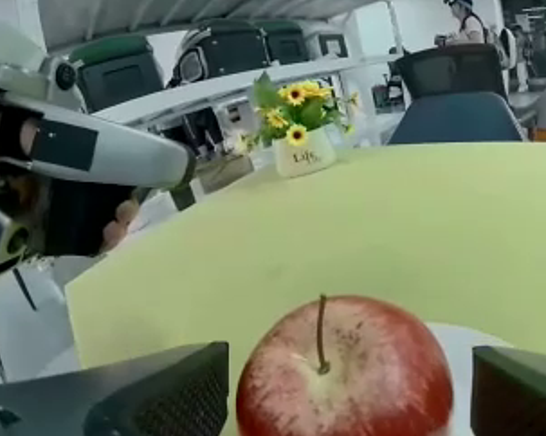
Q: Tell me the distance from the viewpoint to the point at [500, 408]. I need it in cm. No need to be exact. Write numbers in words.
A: five centimetres
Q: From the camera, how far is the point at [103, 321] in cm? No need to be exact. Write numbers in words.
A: thirty-two centimetres
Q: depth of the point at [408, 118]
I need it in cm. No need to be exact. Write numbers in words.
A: seventy-four centimetres
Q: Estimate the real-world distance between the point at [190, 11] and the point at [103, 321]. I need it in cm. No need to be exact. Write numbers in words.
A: one hundred forty centimetres
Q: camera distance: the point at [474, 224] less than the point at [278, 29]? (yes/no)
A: yes
